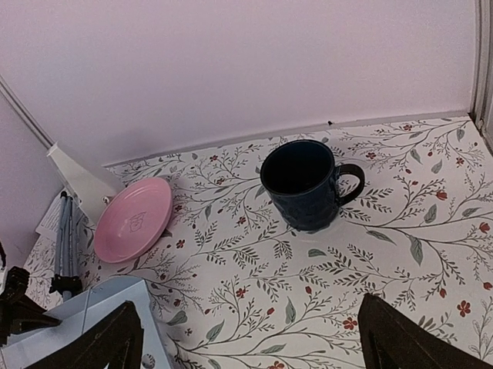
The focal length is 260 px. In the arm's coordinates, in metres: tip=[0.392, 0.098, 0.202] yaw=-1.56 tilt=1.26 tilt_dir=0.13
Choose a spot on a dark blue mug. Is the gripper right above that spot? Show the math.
Dark blue mug: at (300, 173)
Spot straight below the gripper: (320, 359)
Gap right in the image ≈ 0.018 m (as if seen from straight overhead; perspective puts the point's pixel left of the landing spot)
Gap up in the image ≈ 0.221 m
Image right, in the arm's axes = (cos(yaw), sin(yaw)) = (cos(-1.56), sin(-1.56)) = (0.011, -1.000)
Image up, in the arm's axes = (-sin(yaw), cos(yaw)) = (1.000, 0.011)
Move = gap right × image right + gap up × image up = 0.018 × (0.011, -1.000) + 0.221 × (1.000, 0.011) = (0.221, -0.016) m
New position = tip + move = (0.392, 0.098) + (0.221, -0.016) = (0.613, 0.082) m
Distance to move = √(0.221² + (-0.016)²) = 0.222 m
Lined up (within 0.02 m)? 0.222 ≥ 0.02, so no
